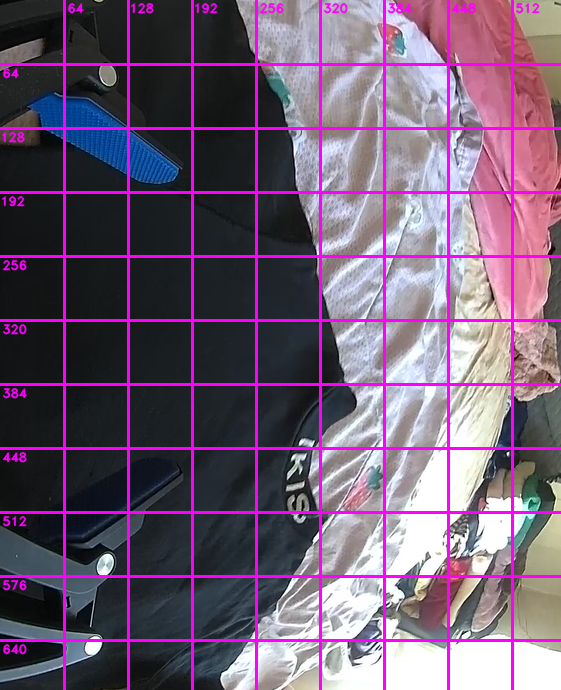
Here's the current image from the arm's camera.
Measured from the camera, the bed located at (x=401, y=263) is 312 millimetres away.
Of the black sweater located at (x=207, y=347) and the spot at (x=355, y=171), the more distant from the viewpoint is the spot at (x=355, y=171).
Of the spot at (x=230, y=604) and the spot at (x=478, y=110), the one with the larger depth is the spot at (x=478, y=110).
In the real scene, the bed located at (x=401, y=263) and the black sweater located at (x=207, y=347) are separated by 220 millimetres, point to point.
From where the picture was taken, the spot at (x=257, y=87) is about 166 millimetres away.
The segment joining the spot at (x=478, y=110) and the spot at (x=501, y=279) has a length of 414 millimetres.
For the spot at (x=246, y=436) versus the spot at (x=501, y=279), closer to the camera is the spot at (x=246, y=436).
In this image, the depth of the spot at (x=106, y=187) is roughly 124 millimetres.
